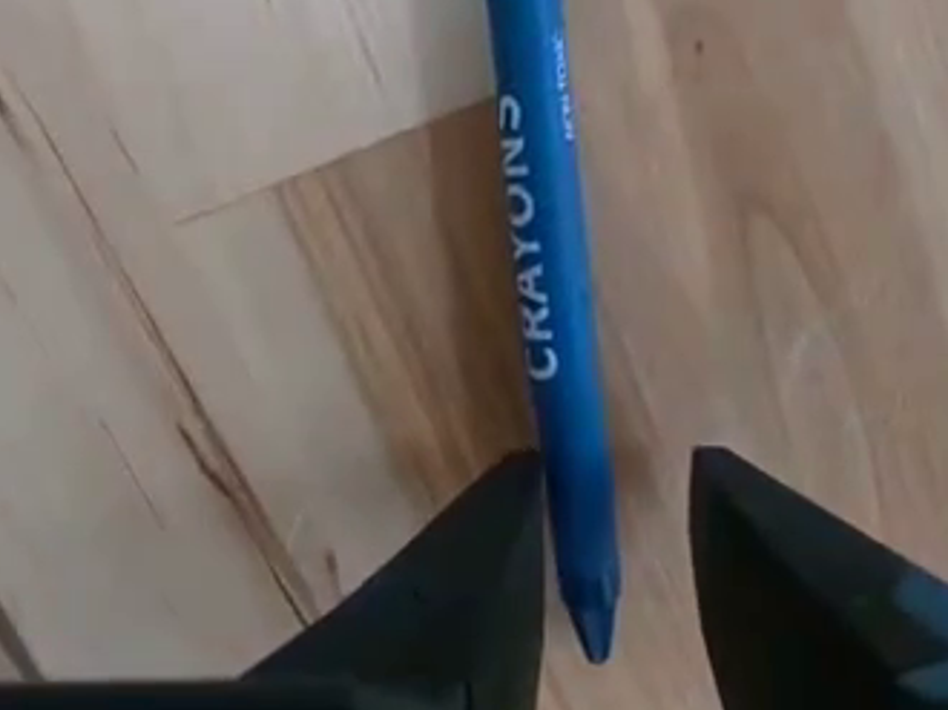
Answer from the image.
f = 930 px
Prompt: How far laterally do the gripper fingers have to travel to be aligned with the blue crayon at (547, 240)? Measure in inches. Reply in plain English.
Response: Relative to the jaws, the side-to-side position of the blue crayon at (547, 240) is 0.4 in left.

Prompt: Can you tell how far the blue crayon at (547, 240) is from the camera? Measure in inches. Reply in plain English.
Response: The blue crayon at (547, 240) lies at roughly 3.9 in from the camera.

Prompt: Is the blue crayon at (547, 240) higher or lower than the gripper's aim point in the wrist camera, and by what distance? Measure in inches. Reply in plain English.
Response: To line the gripper up with the blue crayon at (547, 240) in its own frame, it must move 1.2 in up.

